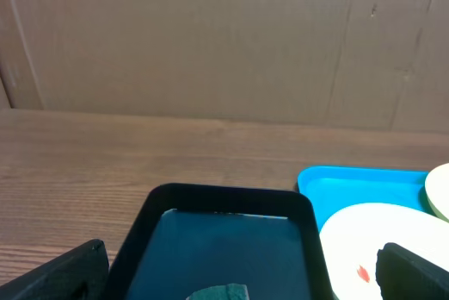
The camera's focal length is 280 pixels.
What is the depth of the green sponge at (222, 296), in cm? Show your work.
Physical size ≈ 4.8 cm
Edges: (188, 296), (248, 296)
Size in the image = 248 − 188 = 60 px
Distance = focal length × physical size ÷ size in the image = 280 × 4.8 ÷ 60 = 22.4 cm
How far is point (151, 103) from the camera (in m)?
0.620
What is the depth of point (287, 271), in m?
0.278
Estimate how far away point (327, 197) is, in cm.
39.0
